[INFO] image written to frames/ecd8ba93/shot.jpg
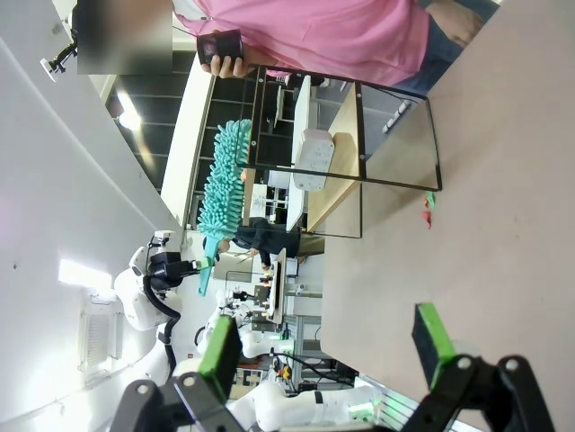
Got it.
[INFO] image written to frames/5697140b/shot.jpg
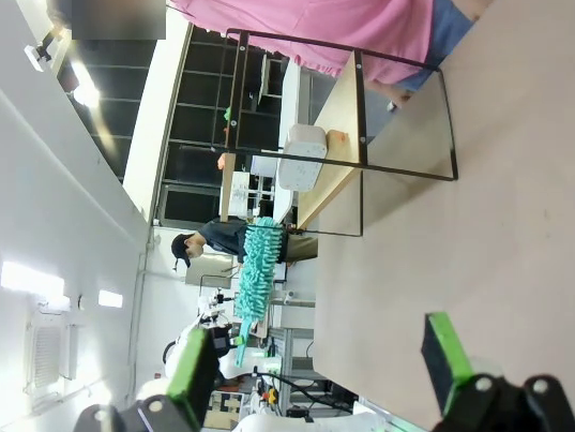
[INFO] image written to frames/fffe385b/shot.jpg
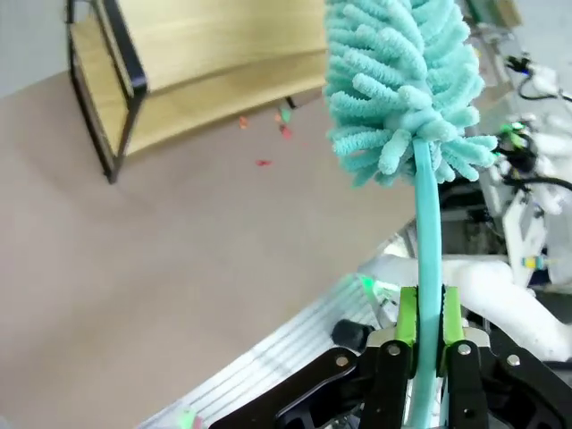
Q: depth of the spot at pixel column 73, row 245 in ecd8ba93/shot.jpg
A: 226 cm or so.
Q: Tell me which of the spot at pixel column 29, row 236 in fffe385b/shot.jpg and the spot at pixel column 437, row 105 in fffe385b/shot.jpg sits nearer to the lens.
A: Pretty sure it's the spot at pixel column 437, row 105 in fffe385b/shot.jpg.
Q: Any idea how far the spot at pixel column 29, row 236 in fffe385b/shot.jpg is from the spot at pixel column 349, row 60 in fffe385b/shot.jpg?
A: I get 47 cm.
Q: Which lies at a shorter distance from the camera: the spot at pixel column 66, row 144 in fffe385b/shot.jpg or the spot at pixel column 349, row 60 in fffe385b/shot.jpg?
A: The spot at pixel column 349, row 60 in fffe385b/shot.jpg is closer.
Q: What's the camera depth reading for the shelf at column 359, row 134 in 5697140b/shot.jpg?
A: Maybe 51 cm.
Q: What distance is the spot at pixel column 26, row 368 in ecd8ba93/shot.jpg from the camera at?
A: I'd say 152 cm.
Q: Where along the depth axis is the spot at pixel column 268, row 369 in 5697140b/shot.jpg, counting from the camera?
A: The spot at pixel column 268, row 369 in 5697140b/shot.jpg sits about 232 cm away.
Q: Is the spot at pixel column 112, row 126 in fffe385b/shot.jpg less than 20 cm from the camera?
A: no
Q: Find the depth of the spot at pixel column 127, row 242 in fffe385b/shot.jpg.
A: Maybe 46 cm.
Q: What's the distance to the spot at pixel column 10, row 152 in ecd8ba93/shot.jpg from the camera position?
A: Close to 139 cm.
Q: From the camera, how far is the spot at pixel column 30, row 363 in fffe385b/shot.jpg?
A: Close to 33 cm.
